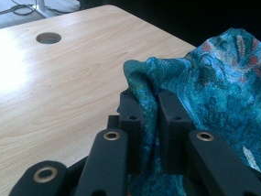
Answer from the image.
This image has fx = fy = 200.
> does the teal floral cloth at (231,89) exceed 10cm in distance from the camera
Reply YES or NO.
YES
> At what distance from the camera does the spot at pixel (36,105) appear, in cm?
27.4cm
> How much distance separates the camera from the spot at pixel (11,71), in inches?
12.4in
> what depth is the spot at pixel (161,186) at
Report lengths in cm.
9.2cm
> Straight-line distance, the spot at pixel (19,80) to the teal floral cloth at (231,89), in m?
0.291m
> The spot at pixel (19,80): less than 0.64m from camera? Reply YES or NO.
YES
